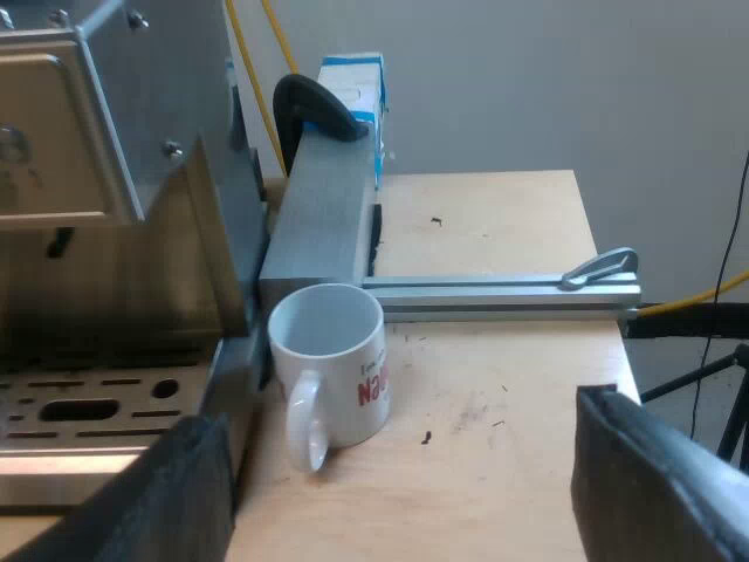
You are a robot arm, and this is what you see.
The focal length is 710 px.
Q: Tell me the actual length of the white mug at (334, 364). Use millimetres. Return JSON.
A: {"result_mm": 122}
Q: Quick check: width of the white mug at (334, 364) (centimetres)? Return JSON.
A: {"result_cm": 7.4}
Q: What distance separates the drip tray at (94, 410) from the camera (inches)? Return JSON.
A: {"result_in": 20.1}
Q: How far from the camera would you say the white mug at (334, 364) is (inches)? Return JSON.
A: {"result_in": 18.9}
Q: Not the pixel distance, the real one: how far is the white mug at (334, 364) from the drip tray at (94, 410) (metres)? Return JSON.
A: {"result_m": 0.178}
